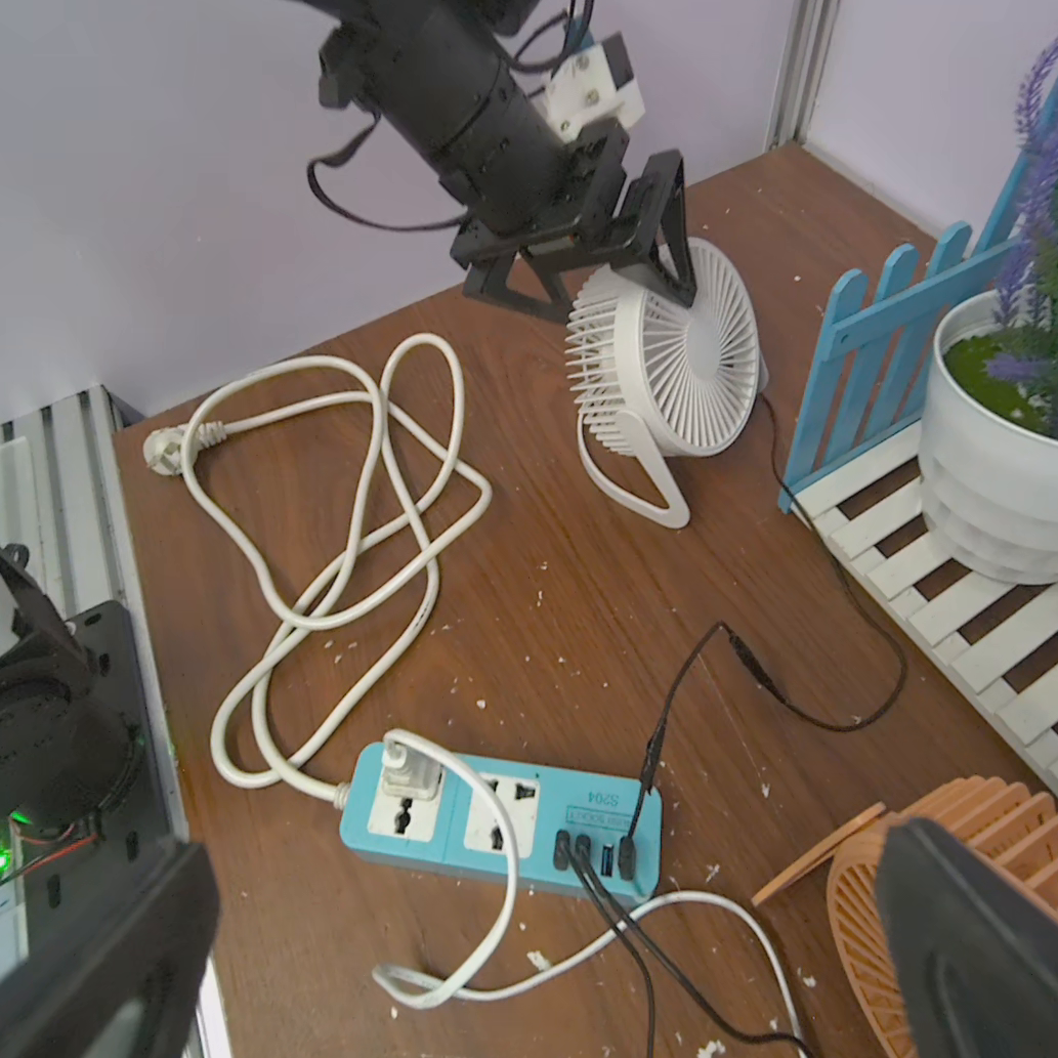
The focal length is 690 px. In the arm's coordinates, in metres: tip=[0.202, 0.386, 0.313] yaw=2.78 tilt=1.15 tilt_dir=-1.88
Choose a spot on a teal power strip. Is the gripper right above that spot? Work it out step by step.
Teal power strip: pixel (420, 833)
Spot straight below the gripper: (582, 1016)
Error right in the picture ≈ -0.075 m
Error up in the picture ≈ 0.066 m
Picture right, in the arm's axes = (cos(yaw), sin(yaw)) = (cos(2.78), sin(2.78)) = (-0.935, 0.354)
Picture up, in the arm's axes = (-sin(yaw), cos(yaw)) = (-0.354, -0.935)
Move = error right × picture right + error up × picture up = -0.075 × (-0.935, 0.354) + 0.066 × (-0.354, -0.935) = (0.047, -0.088) m
New position = tip + move = (0.202, 0.386) + (0.047, -0.088) = (0.249, 0.298) m
Distance to move = √(0.047² + (-0.088)²) = 0.100 m
Lined up (within 0.02 m)? 0.100 ≥ 0.02, so no
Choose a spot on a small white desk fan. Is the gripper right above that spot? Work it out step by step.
Small white desk fan: pixel (666, 367)
Spot straight below the gripper: (582, 1016)
Error right in the picture ≈ 0.071 m
Error up in the picture ≈ 0.291 m
Picture right, in the arm's axes = (cos(yaw), sin(yaw)) = (cos(2.78), sin(2.78)) = (-0.935, 0.354)
Picture up, in the arm's axes = (-sin(yaw), cos(yaw)) = (-0.354, -0.935)
Move = error right × picture right + error up × picture up = 0.071 × (-0.935, 0.354) + 0.291 × (-0.354, -0.935) = (-0.169, -0.247) m
New position = tip + move = (0.202, 0.386) + (-0.169, -0.247) = (0.033, 0.139) m
Distance to move = √((-0.169)² + (-0.247)²) = 0.299 m
Lined up (within 0.02 m)? 0.299 ≥ 0.02, so no
